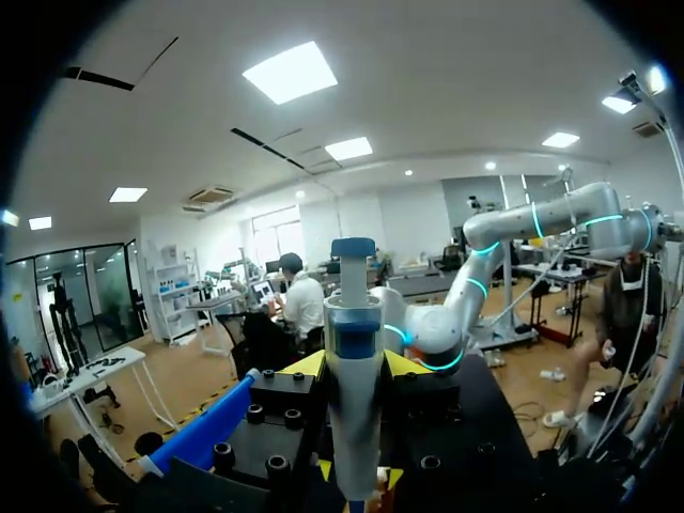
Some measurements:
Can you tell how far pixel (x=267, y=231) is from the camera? Approximately 557 centimeters.
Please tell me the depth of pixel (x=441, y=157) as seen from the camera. Approximately 339 centimeters.
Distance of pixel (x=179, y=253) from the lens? Approximately 381 centimeters.
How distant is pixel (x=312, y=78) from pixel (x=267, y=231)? Approximately 470 centimeters.
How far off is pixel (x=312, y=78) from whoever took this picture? Approximately 131 centimeters.
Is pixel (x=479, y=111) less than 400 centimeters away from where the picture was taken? Yep.
